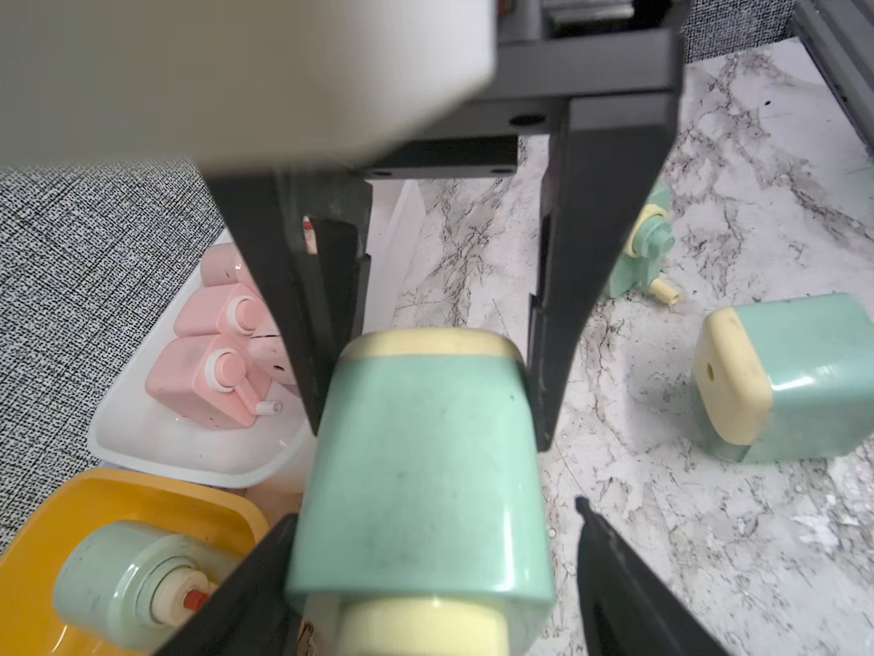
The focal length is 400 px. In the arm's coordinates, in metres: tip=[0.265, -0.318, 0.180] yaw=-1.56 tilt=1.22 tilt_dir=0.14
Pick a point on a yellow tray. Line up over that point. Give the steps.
Yellow tray: at (6, 622)
Where the gripper would land: (434, 531)
Error right in the image ≈ -0.374 m
Error up in the image ≈ 0.007 m (as if seen from straight overhead; perspective puts the point's pixel below the landing spot)
Image right, in the arm's axes = (cos(yaw), sin(yaw)) = (cos(-1.56), sin(-1.56)) = (0.011, -1.000)
Image up, in the arm's axes = (-sin(yaw), cos(yaw)) = (1.000, 0.011)
Move = error right × image right + error up × image up = -0.374 × (0.011, -1.000) + 0.007 × (1.000, 0.011) = (0.003, 0.374) m
New position = tip + move = (0.265, -0.318) + (0.003, 0.374) = (0.268, 0.056) m
Length of the move = √(0.003² + 0.374²) = 0.374 m
Already lined up (within 0.02 m)? 0.374 ≥ 0.02, so no
